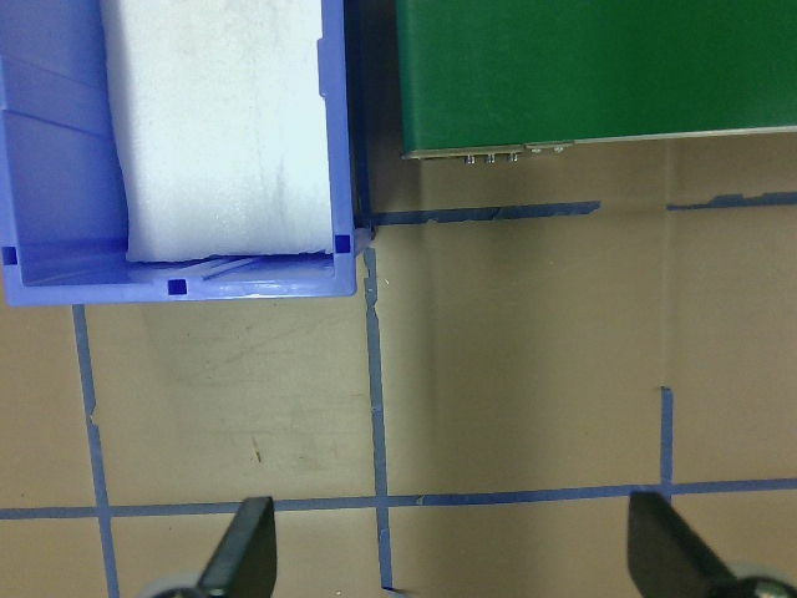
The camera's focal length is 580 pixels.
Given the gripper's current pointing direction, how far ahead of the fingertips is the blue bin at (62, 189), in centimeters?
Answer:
~21.8 centimeters
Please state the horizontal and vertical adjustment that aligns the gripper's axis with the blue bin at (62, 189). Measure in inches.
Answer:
left 9.1 inches, then up 4.1 inches
